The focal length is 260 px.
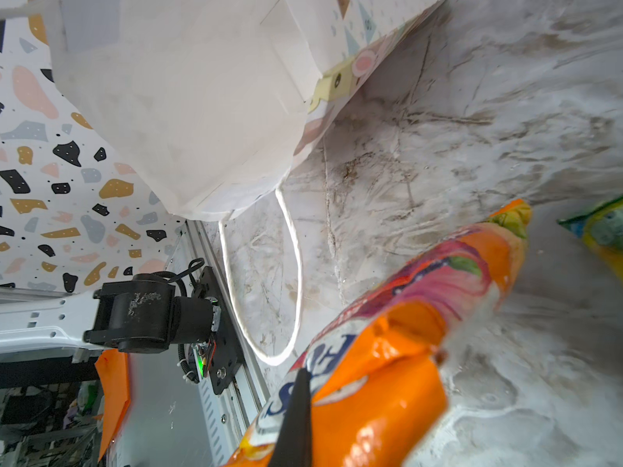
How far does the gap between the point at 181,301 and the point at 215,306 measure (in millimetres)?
50

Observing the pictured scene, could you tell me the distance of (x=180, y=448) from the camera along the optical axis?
1.300ft

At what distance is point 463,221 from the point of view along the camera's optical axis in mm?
199

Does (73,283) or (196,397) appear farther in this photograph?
(73,283)

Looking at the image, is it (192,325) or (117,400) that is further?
(117,400)

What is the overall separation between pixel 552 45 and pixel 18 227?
2.622ft

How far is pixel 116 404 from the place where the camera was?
2.070ft

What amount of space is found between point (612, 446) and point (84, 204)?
2.441ft

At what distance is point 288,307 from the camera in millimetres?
312

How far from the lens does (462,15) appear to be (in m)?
0.244

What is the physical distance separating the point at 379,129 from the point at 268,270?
21.7 cm

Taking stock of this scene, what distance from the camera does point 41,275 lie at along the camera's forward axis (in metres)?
0.549

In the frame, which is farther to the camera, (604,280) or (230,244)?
(230,244)

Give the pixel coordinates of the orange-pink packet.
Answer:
(389,343)

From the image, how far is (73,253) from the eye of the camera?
56.0cm

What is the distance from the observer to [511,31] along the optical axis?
0.683ft

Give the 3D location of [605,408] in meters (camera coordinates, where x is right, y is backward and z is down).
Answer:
(0.148, -0.131, 0.082)

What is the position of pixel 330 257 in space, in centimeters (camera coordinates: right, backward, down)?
(2.1, -28.6, 2.5)
